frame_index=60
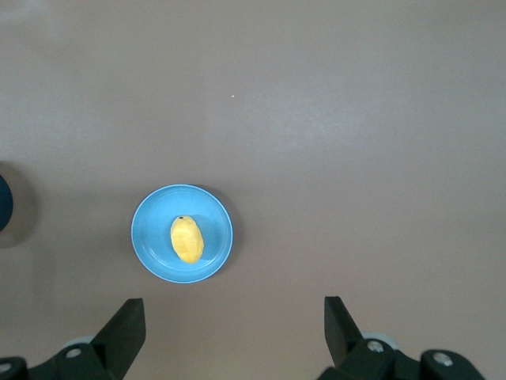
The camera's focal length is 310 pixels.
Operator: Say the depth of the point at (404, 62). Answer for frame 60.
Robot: roughly 57.0 cm
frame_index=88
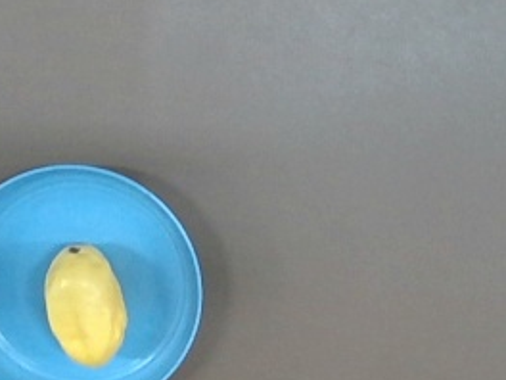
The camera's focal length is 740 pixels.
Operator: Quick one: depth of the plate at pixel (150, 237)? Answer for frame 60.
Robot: roughly 60.9 cm
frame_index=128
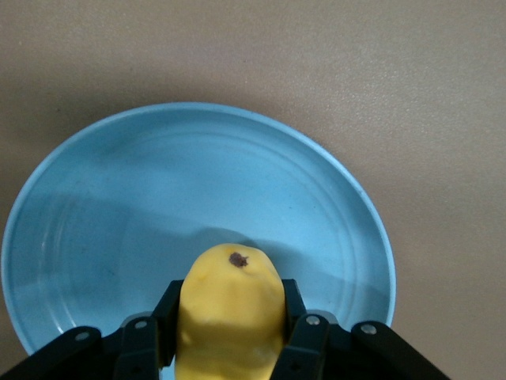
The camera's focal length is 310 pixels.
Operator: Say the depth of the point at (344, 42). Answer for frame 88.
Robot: roughly 56.0 cm
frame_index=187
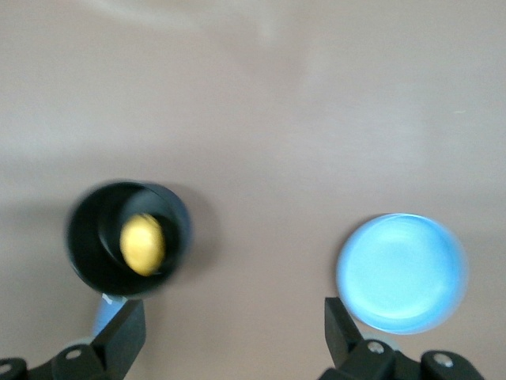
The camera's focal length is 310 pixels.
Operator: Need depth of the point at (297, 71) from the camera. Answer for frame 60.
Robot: roughly 57.2 cm
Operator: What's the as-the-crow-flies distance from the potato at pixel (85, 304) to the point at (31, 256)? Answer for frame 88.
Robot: roughly 7.8 cm
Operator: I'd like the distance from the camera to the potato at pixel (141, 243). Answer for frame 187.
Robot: roughly 46.2 cm
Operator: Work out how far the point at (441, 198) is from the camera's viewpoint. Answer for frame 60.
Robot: roughly 60.5 cm
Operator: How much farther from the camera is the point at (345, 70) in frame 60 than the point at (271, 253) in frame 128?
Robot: 41.0 cm
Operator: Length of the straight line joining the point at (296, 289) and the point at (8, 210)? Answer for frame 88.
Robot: roughly 23.2 cm
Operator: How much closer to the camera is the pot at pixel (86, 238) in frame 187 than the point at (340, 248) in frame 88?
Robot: 12.0 cm
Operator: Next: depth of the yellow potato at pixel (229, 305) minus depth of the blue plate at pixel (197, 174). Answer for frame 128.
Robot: roughly -3.1 cm
